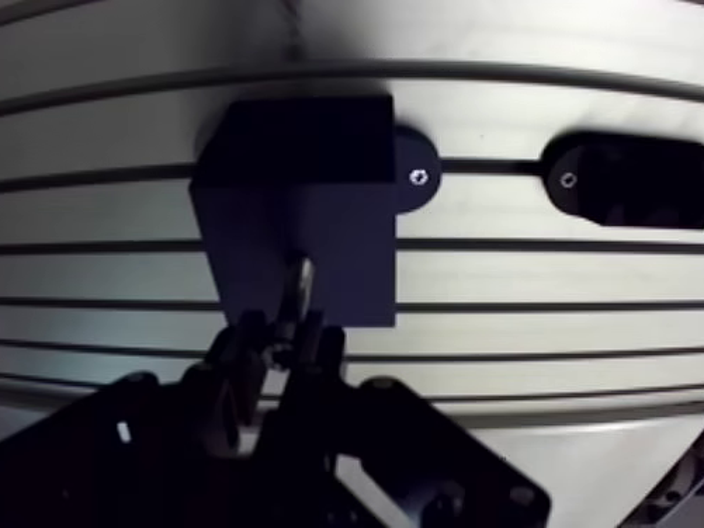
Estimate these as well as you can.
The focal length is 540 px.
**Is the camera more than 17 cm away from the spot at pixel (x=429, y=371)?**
Yes

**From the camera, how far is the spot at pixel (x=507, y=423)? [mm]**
398

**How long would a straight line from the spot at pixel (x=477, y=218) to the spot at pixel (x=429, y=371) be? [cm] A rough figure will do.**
13

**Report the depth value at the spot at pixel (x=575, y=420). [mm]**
395

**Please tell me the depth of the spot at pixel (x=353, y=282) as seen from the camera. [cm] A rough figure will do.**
21

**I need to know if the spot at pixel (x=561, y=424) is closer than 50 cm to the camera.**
Yes

